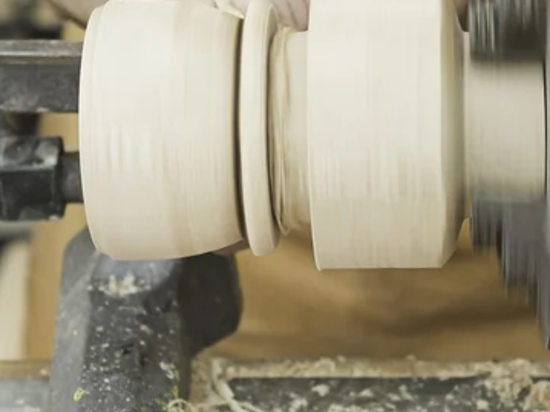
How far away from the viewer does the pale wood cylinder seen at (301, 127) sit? I'd say 73.6 cm.
